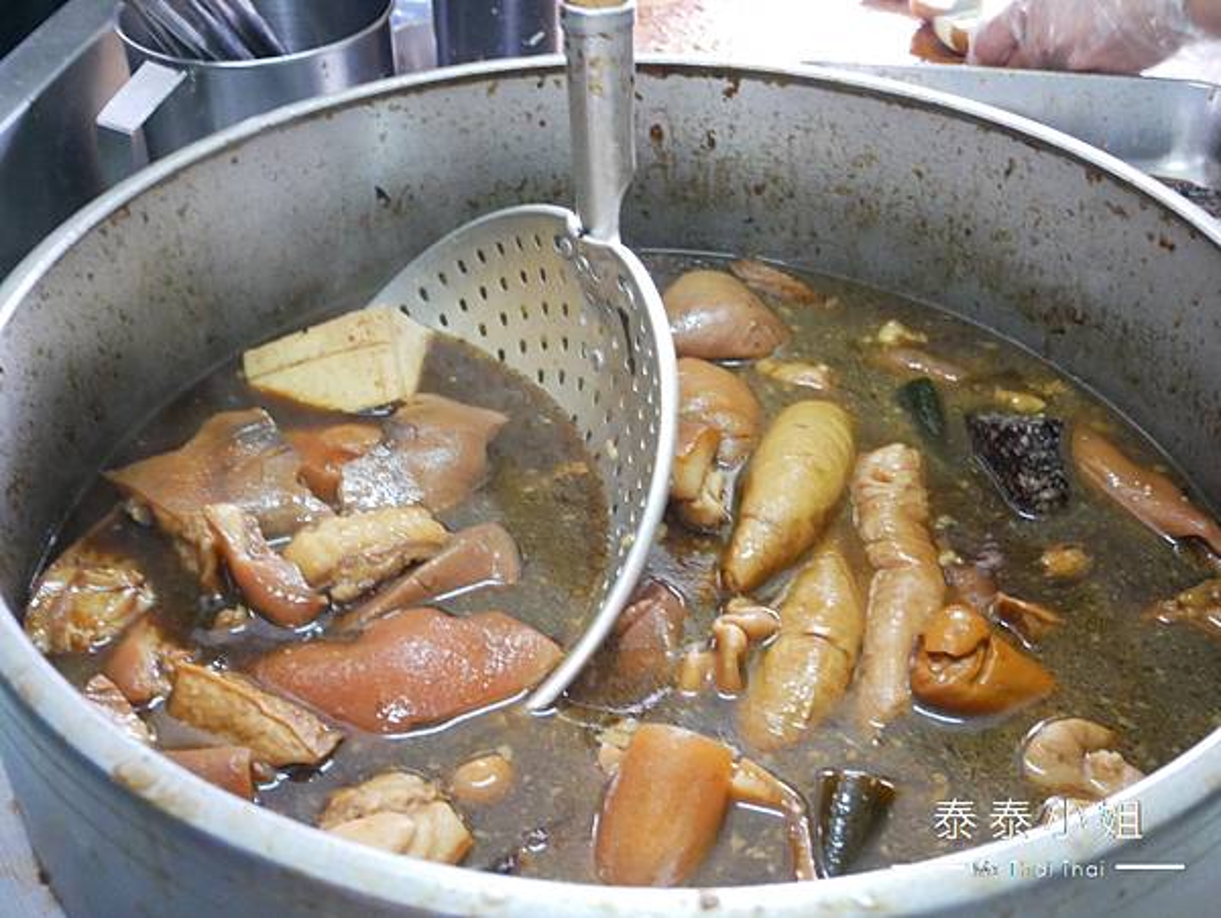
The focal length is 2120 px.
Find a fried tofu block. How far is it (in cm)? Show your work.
Pixel: (342, 361)
Endpoints: (247, 375), (426, 349)
Span in the image = sqrt((426 - 247)**2 + (375 - 349)**2) = 181 px
Physical span ~ 8.4 cm
Depth = focal length * physical span / span in the image = 2120 * 8.4 / 181 = 98.4 cm
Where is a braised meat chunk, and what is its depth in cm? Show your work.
Pixel: (412, 670)
Endpoints: (265, 682), (558, 654)
Span in the image = sqrt((558 - 265)**2 + (682 - 654)**2) = 294 px
Physical span ~ 11.6 cm
Depth = focal length * physical span / span in the image = 2120 * 11.6 / 294 = 83.6 cm
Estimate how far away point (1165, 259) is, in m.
0.944
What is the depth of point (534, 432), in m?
0.969
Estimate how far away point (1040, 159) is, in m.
0.982
